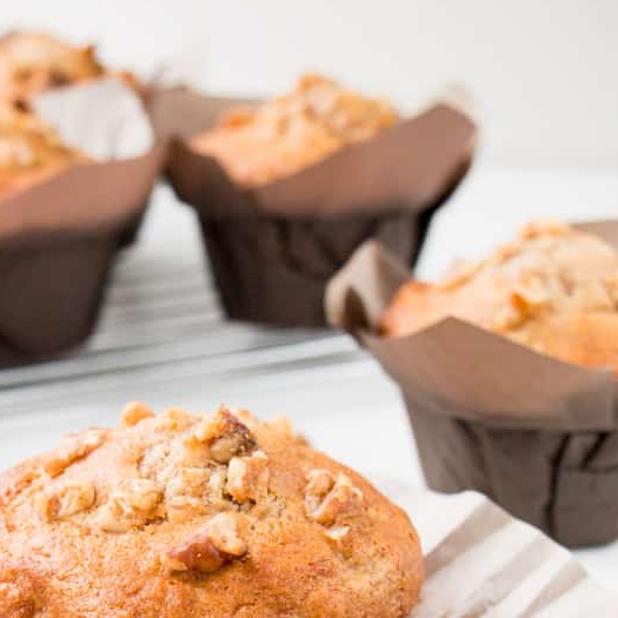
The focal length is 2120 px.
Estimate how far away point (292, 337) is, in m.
0.675
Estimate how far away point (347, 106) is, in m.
0.644
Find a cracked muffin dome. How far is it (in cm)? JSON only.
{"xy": [188, 595], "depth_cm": 36.6}
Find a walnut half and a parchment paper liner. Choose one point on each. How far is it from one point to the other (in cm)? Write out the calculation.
Walnut half: pixel (210, 546), depth ≈ 36.5 cm
Parchment paper liner: pixel (310, 204), depth ≈ 62.8 cm
Gap in the image plane ≈ 10.2 cm
Depth gap = 62.8 - 36.5 = 26.3 cm
Total distance = √(gap in the image plane² + depth gap²) = √(10.2² + 26.3²) = 28.2 cm
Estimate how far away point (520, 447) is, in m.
0.479
